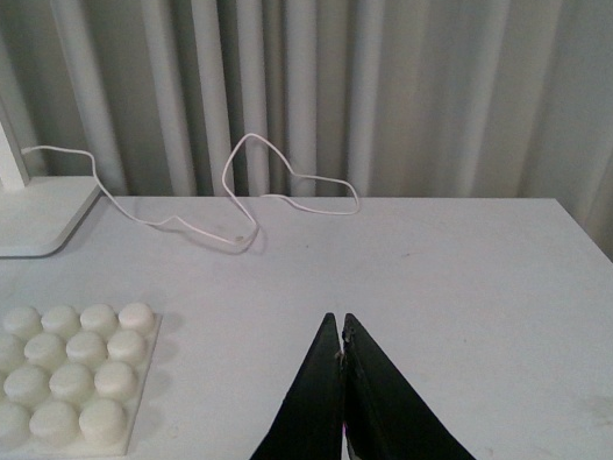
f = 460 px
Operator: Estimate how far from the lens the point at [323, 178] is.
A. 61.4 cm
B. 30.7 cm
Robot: A. 61.4 cm
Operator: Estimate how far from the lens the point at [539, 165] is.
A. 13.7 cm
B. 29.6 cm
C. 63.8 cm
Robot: C. 63.8 cm
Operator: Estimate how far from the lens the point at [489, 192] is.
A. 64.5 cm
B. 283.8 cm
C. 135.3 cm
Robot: A. 64.5 cm
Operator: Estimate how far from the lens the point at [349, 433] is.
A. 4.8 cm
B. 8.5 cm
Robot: B. 8.5 cm
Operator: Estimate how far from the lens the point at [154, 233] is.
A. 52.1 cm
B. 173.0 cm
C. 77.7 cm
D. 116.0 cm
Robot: A. 52.1 cm
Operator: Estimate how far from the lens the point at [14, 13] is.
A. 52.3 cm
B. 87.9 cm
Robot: A. 52.3 cm
